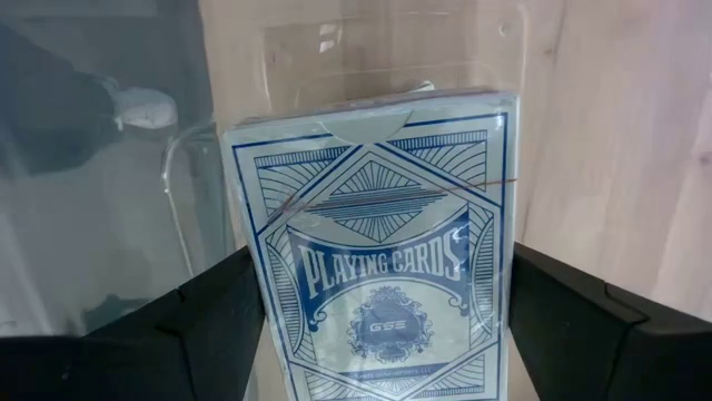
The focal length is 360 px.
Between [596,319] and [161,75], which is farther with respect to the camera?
[161,75]

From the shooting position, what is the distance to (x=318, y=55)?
0.607 ft

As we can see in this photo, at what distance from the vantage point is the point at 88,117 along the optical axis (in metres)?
0.19

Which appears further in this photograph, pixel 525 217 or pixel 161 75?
pixel 525 217

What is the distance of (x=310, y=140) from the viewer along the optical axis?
0.08 metres

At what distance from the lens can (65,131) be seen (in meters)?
0.19

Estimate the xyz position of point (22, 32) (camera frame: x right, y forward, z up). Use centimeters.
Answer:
(-16.3, 17.7, 8.1)

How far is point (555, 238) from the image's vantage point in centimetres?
22.5

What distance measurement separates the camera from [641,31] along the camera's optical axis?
187 mm

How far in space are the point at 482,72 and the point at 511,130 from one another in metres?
0.13

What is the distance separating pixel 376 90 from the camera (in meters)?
0.19

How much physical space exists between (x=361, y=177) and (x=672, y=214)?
0.24 m

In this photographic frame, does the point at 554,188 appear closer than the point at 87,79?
No

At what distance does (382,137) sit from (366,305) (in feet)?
0.14

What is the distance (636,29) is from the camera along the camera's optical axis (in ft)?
0.61

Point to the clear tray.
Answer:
(190, 167)

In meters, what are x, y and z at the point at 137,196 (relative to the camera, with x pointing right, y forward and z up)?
(-0.124, 0.206, 0.001)

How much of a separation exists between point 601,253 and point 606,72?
11.1 centimetres
